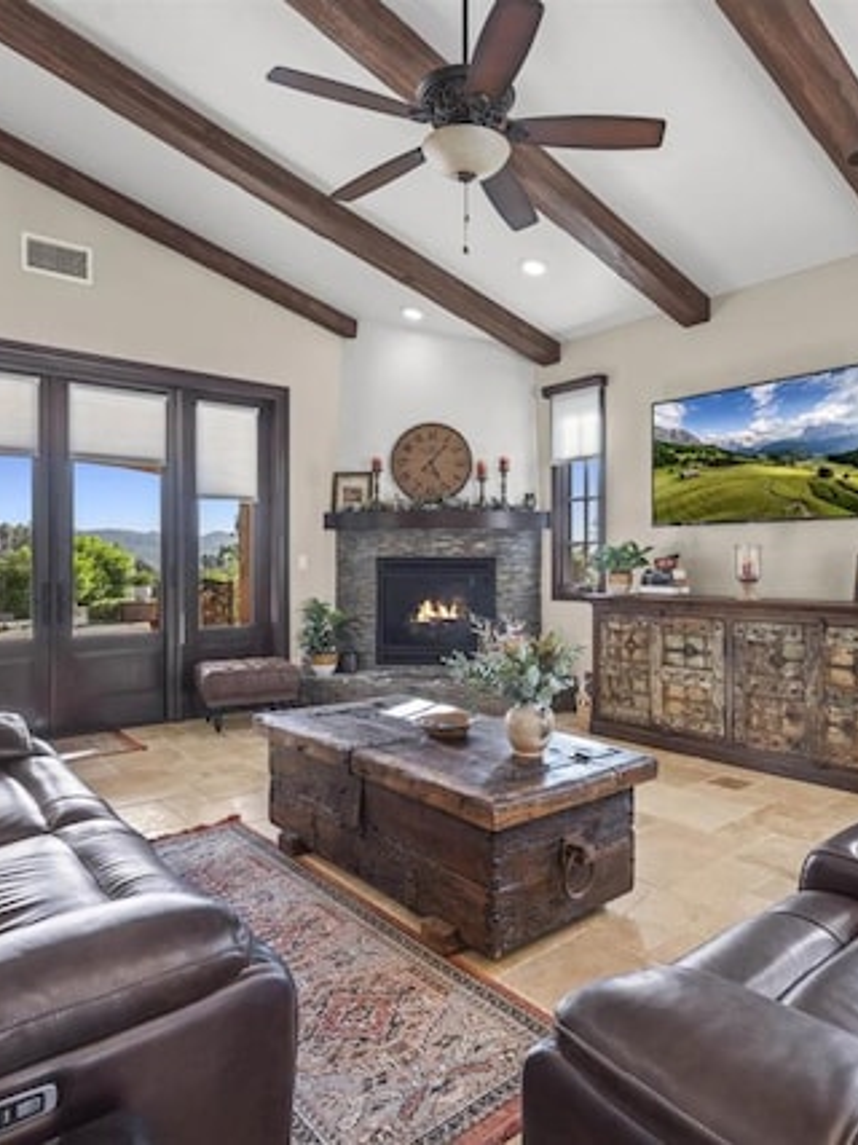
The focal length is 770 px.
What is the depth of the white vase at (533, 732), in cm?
262.1
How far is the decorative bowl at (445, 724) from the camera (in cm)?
288.5
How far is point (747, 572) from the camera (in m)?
4.64
